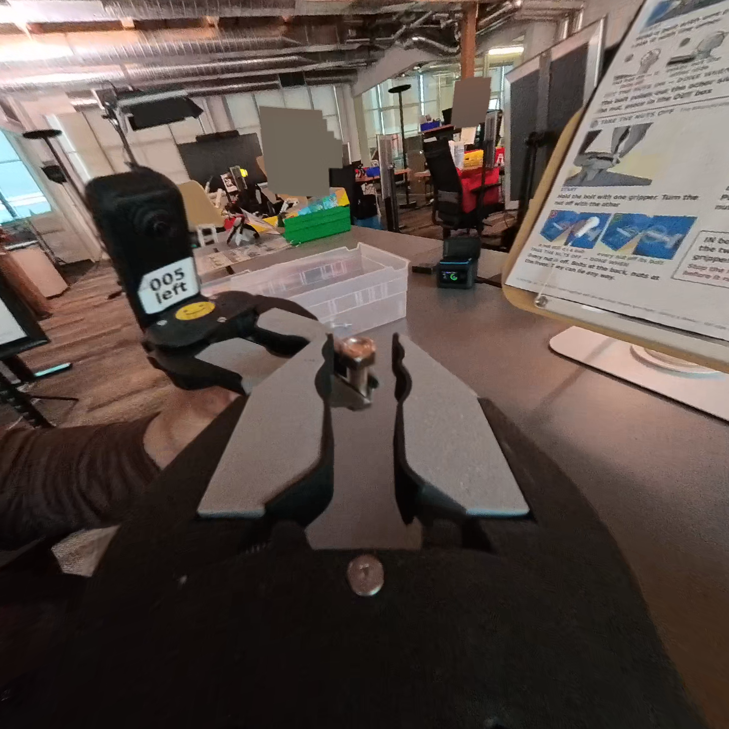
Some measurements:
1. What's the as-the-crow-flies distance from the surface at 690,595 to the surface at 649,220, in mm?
It comes to 294mm.
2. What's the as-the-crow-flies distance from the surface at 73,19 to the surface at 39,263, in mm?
It comes to 3066mm.
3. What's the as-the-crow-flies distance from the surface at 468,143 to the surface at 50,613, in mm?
It comes to 5209mm.
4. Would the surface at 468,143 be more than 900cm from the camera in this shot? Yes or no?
no
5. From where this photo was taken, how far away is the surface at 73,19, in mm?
Its depth is about 2995mm.
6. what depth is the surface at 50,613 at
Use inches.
Maybe 9.2in.
